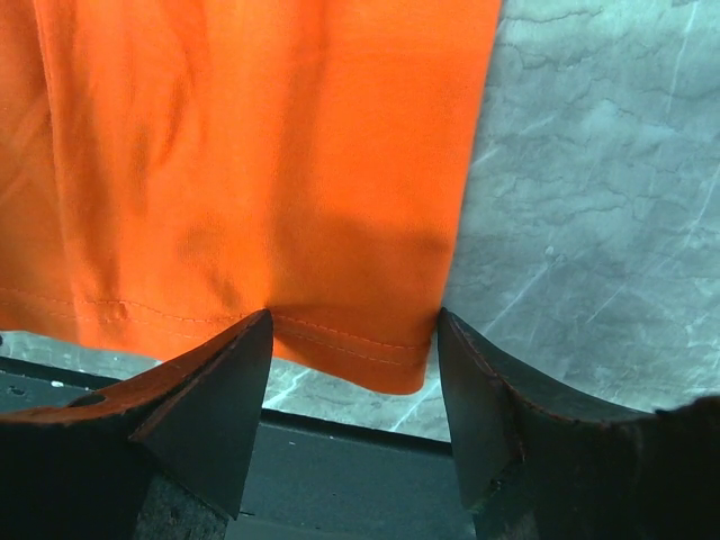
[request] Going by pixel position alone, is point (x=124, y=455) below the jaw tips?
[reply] Yes
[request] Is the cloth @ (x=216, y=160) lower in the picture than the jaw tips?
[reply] No
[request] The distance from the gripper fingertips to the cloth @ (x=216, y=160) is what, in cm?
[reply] Roughly 6.7 centimetres
